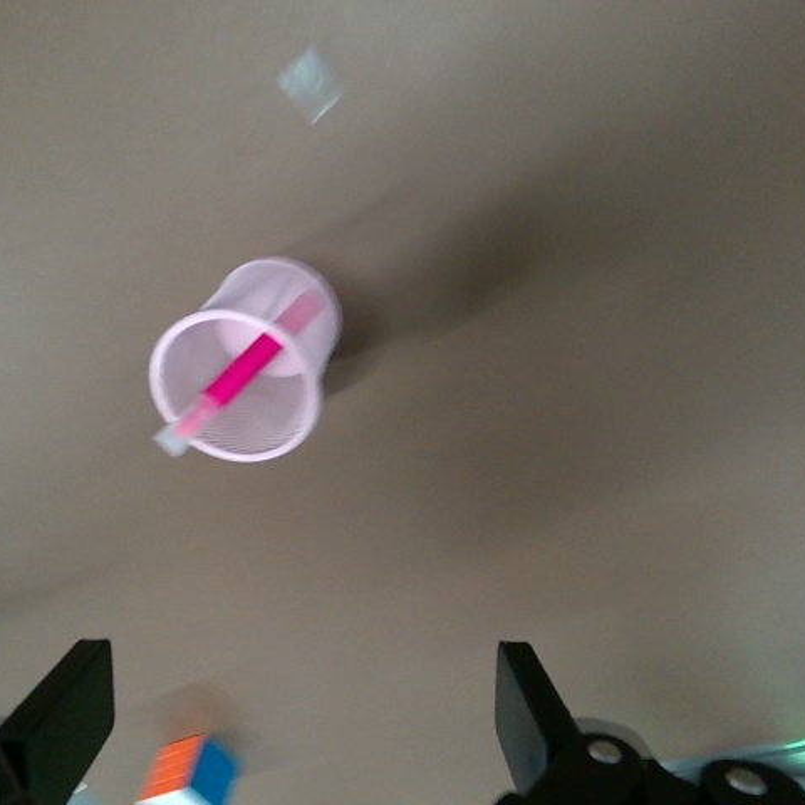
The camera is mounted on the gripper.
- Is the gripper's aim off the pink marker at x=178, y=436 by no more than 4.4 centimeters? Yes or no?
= No
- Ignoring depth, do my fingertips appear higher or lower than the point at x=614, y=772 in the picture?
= Higher
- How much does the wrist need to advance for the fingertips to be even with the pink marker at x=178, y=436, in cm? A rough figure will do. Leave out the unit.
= 19
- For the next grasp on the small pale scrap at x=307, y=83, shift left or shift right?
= left
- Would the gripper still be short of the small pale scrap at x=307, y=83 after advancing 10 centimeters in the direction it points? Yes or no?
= Yes
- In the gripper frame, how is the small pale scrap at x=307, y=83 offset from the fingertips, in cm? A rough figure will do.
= left by 1, up by 22, forward by 20
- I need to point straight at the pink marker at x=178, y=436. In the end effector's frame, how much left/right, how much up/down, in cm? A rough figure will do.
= left by 8, up by 3
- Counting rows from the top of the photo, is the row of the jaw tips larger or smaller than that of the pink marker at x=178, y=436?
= Larger
